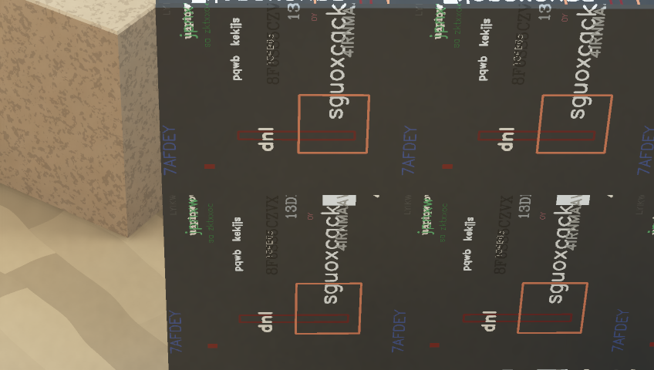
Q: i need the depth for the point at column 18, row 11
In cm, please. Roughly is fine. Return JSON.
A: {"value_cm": 67}
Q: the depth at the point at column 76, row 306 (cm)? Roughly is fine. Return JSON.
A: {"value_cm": 67}
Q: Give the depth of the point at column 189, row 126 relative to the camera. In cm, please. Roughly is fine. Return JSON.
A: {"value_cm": 50}
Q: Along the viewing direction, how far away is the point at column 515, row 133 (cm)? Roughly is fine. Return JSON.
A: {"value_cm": 51}
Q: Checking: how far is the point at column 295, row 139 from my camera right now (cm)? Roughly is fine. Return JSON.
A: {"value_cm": 51}
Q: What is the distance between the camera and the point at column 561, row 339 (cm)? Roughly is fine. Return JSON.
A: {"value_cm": 55}
